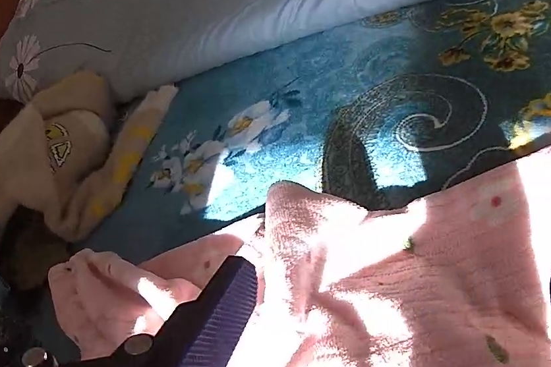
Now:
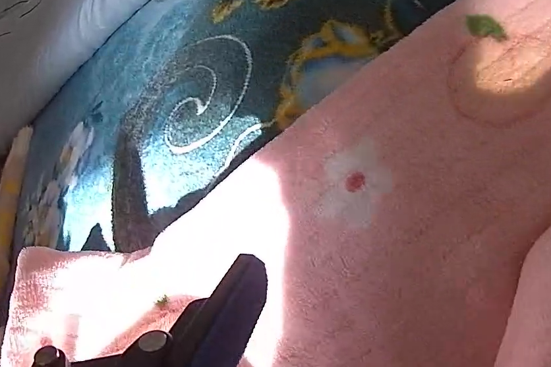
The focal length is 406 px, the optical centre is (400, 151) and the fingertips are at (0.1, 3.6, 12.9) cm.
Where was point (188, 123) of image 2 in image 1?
[424, 131]
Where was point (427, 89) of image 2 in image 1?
out of view
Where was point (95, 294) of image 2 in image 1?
[346, 233]
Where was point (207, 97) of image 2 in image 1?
[444, 118]
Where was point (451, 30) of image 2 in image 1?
out of view
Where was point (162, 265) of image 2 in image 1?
[413, 225]
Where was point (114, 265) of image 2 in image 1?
[360, 216]
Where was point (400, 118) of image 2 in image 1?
out of view
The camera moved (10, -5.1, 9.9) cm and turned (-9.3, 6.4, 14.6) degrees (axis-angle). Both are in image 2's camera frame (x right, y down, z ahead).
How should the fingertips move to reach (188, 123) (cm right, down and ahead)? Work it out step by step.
Same point in image 1: (424, 131)
Lens distortion: too large to triangulate
Depth by eye ≈ 22.2 cm
Right of the camera ≈ -12.9 cm
Down from the camera ≈ -1.7 cm
Offset = (right, down, depth) - fingertips = (-12.9, -1.7, 22.2) - (0.1, 3.6, 12.9) = (-13.0, -5.3, 9.3) cm
Between the fingers? no
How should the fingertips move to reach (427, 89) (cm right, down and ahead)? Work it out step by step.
Same point in image 1: out of view, so can't triangulate
Depth by eye ≈ 14.5 cm
Right of the camera = (x - centre x) · depth / focal length = (427 - 400) · 14.5 / 406 = 1.0 cm
Down from the camera = (y - centre y) · depth / focal length = (89 - 151) · 14.5 / 406 = -2.2 cm
Offset = (right, down, depth) - fingertips = (1.0, -2.2, 14.5) - (0.1, 3.6, 12.9) = (0.9, -5.8, 1.6) cm
Between the fingers? no
